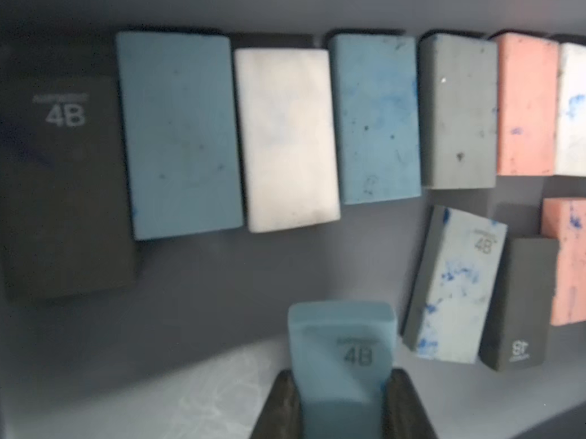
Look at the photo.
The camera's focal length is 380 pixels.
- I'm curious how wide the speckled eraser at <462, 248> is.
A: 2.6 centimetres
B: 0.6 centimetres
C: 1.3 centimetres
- A
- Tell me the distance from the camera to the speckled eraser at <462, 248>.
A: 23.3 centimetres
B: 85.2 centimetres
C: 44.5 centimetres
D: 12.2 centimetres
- D
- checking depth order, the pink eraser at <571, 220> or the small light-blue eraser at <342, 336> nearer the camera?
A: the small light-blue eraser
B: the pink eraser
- A
